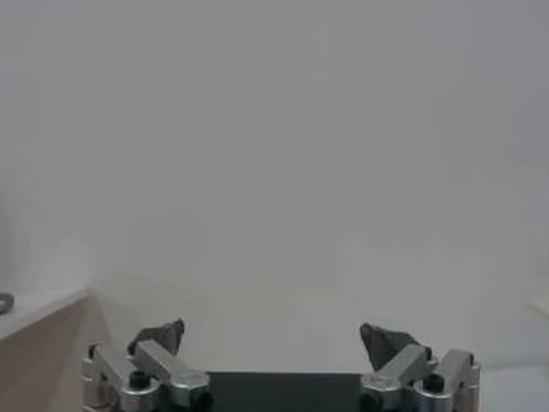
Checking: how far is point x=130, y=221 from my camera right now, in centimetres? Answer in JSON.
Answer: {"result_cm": 73.2}
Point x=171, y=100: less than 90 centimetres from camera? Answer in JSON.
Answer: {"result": true}
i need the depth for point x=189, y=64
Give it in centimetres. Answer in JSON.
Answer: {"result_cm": 71.4}
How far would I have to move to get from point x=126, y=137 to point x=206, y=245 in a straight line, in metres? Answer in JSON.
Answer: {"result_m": 0.222}
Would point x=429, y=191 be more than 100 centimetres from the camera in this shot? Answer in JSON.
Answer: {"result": false}
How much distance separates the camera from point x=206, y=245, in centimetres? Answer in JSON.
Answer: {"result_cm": 71.7}
